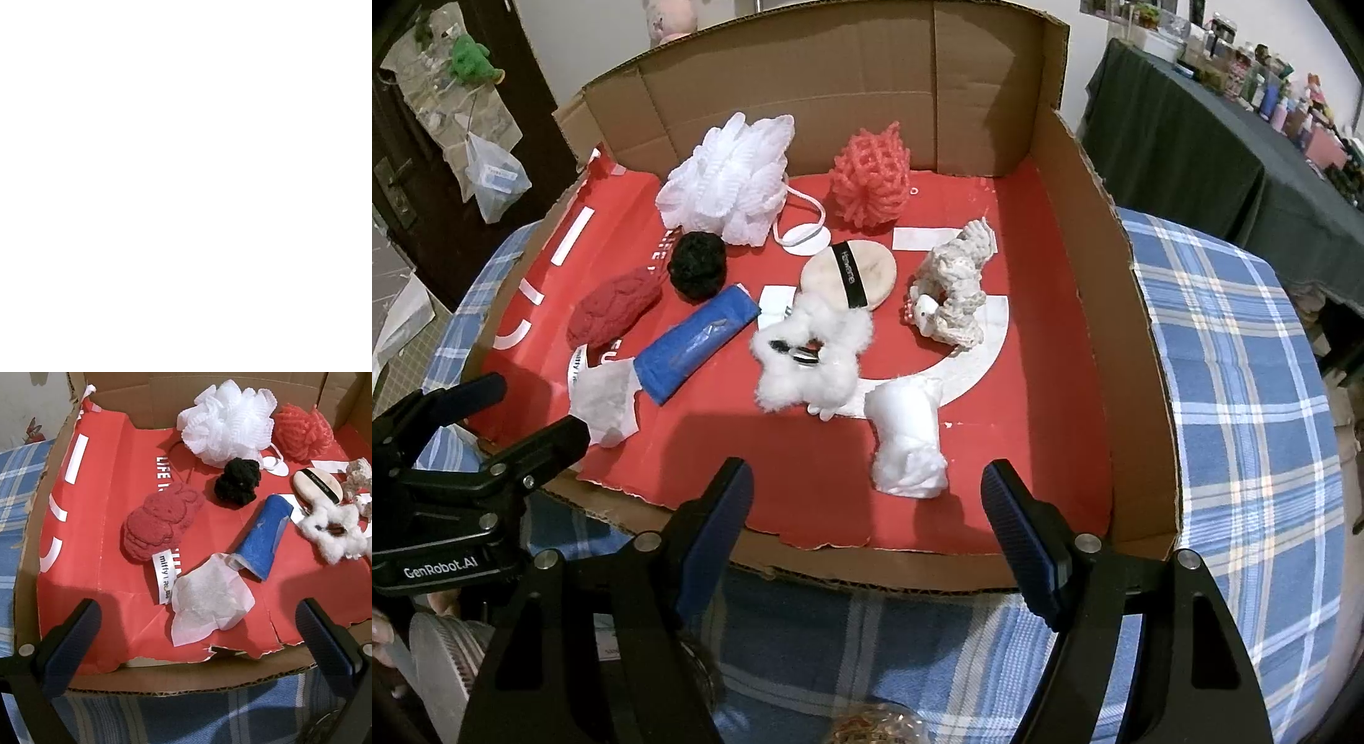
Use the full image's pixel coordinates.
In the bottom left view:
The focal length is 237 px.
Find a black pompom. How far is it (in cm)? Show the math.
Location: (237, 483)
Opposite edges: (219, 475), (257, 486)
Apparent size = √((257 − 219)² + (486 − 475)²) = 40 px
Actual size ≈ 3.2 cm
Distance = focal length × actual size / apparent size = 237 × 3.2 / 40 = 19.0 cm
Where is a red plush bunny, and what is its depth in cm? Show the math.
Location: (158, 525)
Opposite edges: (137, 507), (183, 535)
Apparent size = √((183 − 137)² + (535 − 507)²) = 54 px
Actual size ≈ 3.9 cm
Distance = focal length × actual size / apparent size = 237 × 3.9 / 54 = 17.1 cm
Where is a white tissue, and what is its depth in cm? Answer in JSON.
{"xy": [206, 604], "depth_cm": 14.4}
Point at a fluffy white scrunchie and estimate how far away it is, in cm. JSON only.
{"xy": [332, 531], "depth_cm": 18.9}
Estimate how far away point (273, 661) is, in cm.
11.9
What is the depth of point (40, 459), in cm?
24.2
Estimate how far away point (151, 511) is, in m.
0.163
